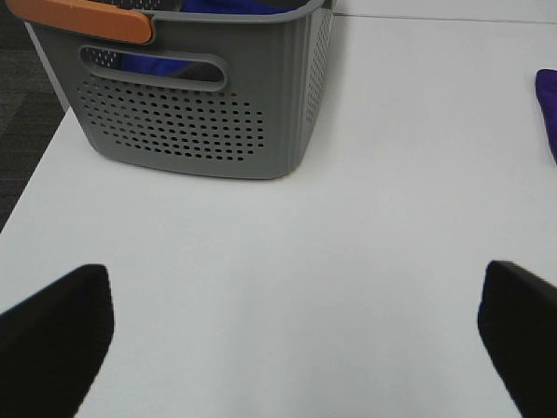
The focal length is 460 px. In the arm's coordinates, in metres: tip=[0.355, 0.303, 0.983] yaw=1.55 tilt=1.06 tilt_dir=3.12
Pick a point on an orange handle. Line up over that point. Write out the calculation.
Orange handle: at (84, 11)
Going straight down, the gripper lands: below the image
Error right in the image: about -0.147 m
Error up in the image: about 0.244 m
Image right, in the arm's axes = (cos(yaw), sin(yaw)) = (cos(1.55), sin(1.55)) = (0.021, 1.000)
Image up, in the arm's axes = (-sin(yaw), cos(yaw)) = (-1.000, 0.021)
Move = error right * image right + error up * image up = -0.147 * (0.021, 1.000) + 0.244 * (-1.000, 0.021) = (-0.247, -0.142) m
Target = tip + move = (0.355, 0.303) + (-0.247, -0.142) = (0.108, 0.161) m
Length of the move = sqrt((-0.247)^2 + (-0.142)^2) = 0.285 m
Lined up to begin with (within 0.02 m)? 0.285 >= 0.02, so no
